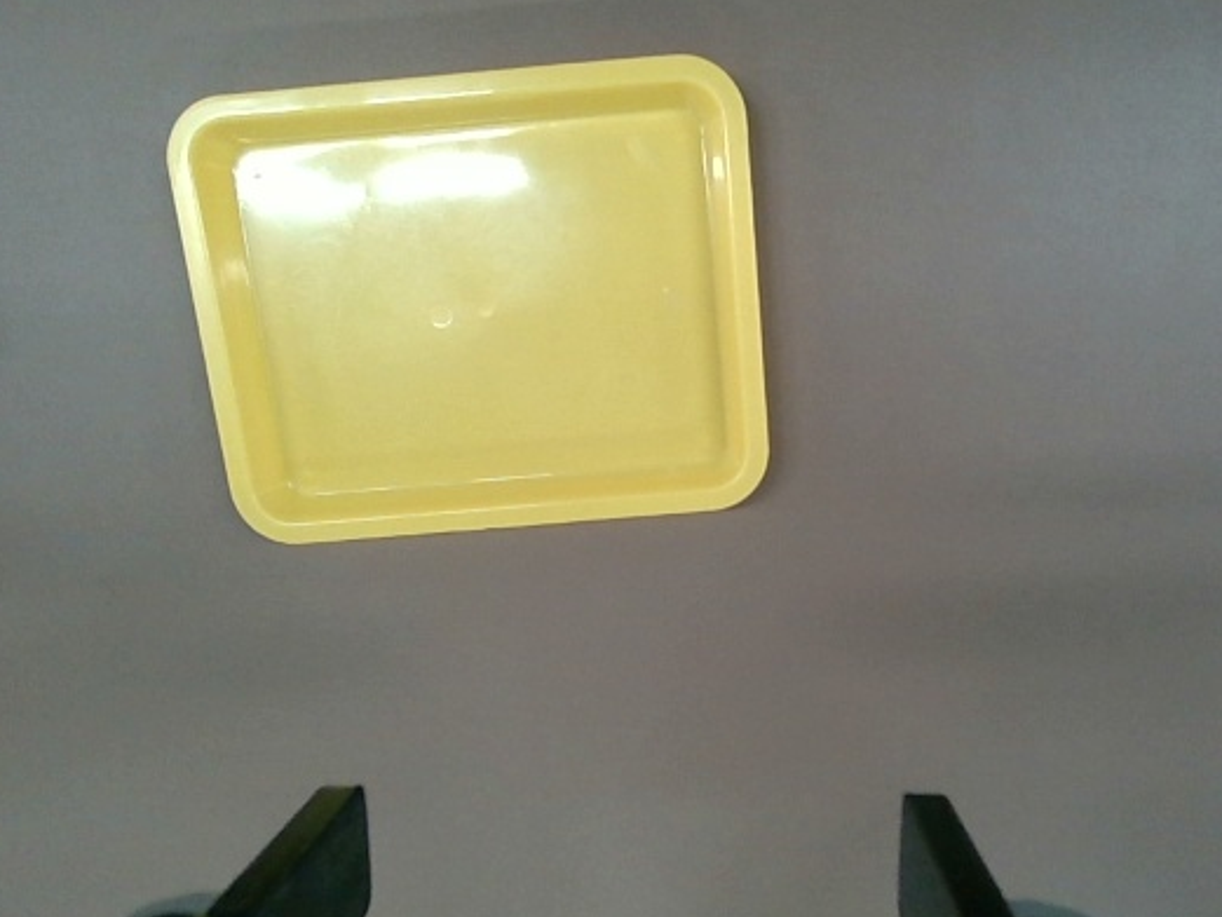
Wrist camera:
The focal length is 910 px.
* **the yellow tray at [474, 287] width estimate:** 333mm
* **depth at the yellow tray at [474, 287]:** 560mm
